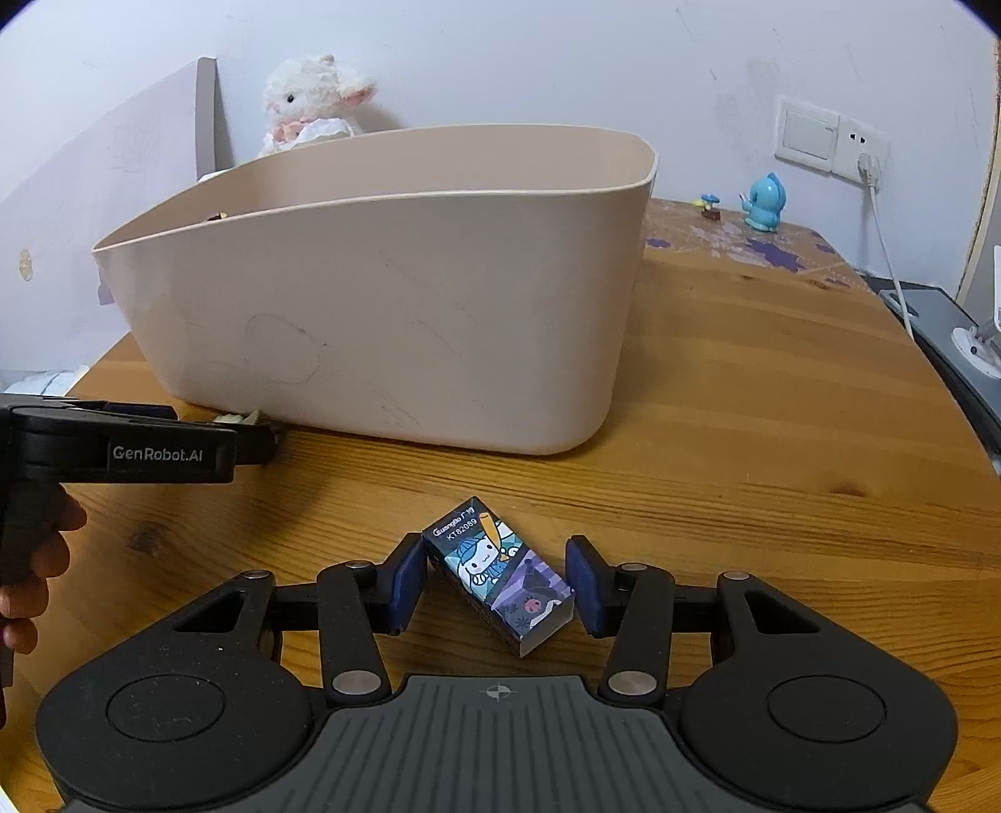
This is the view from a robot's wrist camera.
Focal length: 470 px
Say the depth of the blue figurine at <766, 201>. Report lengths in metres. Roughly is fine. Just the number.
0.42
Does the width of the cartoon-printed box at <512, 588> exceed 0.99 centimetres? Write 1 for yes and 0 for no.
1
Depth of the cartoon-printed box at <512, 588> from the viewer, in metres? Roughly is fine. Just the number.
0.12
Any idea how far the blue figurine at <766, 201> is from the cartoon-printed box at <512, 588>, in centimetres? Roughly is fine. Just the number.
53
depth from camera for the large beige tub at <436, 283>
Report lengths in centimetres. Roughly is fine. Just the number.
14
